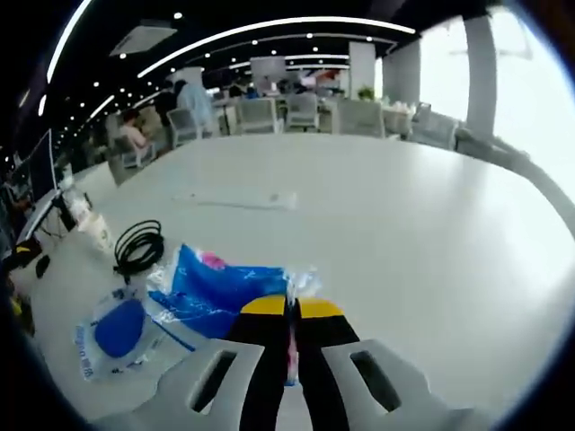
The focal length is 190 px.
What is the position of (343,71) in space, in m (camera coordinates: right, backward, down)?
(1.508, -4.251, -4.053)

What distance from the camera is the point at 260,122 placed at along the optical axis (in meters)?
2.144

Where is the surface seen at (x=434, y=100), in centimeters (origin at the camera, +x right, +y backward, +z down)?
(257.9, -225.7, -202.0)

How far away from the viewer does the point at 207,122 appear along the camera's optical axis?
222.4cm

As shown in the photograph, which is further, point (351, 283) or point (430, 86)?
point (430, 86)

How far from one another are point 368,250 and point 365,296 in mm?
74

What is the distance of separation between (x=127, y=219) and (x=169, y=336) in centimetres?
35.2

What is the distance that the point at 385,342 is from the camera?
0.140m

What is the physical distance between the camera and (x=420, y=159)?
0.544 meters

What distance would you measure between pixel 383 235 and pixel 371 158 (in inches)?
13.75

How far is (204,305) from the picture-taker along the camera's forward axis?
11.4cm

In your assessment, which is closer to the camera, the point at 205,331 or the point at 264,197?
the point at 205,331

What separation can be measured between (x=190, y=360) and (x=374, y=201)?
36.2 centimetres

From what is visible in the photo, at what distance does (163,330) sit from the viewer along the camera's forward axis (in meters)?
0.150

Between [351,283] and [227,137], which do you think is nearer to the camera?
[351,283]

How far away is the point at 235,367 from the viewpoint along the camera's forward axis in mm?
45

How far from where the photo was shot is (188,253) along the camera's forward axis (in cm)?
13.8

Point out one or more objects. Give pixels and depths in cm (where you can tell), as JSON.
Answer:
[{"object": "blue plastic bag", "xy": [220, 287], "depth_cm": 12.1}, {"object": "thin white strip", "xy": [238, 202], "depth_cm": 36.6}, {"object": "broad white tabletop", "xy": [422, 233], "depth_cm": 26.0}, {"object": "black coiled cable", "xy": [138, 244]}]
